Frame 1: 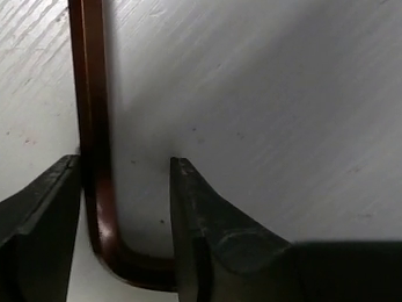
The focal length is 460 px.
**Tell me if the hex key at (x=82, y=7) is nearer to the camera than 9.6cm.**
Nope.

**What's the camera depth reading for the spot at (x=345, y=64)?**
~13.9cm.

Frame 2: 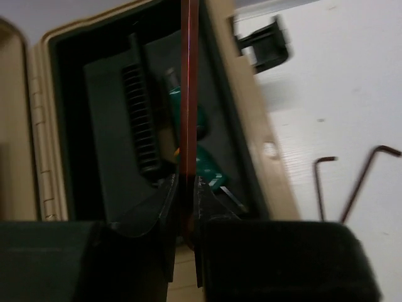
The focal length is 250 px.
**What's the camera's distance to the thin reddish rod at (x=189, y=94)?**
~13.4cm.

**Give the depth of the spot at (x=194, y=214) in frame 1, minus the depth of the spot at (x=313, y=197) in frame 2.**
-28.3cm.

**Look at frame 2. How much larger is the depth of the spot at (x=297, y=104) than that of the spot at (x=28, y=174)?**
~14.9cm.

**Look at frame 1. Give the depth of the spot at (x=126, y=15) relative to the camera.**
~13.2cm.

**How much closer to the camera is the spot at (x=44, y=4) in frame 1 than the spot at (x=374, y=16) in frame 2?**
28.5cm.

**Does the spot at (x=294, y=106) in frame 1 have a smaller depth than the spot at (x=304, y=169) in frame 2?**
Yep.

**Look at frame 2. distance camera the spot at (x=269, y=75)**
~42.9cm.

